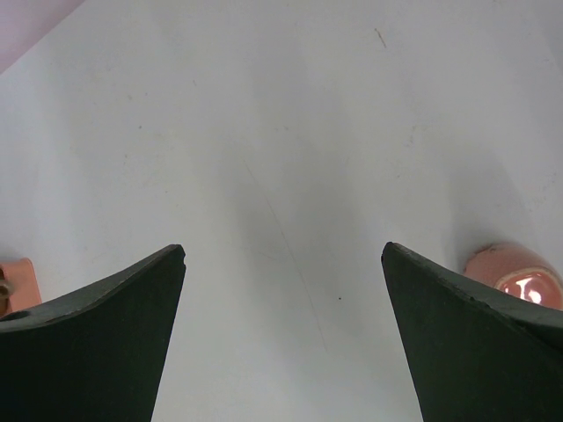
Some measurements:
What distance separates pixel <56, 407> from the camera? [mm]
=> 71mm
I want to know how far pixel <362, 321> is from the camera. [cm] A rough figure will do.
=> 36cm
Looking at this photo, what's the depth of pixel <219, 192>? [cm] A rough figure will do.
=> 43cm
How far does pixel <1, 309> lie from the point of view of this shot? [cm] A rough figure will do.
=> 53cm
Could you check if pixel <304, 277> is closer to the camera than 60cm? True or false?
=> true
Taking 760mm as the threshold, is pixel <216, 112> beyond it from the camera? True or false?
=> false
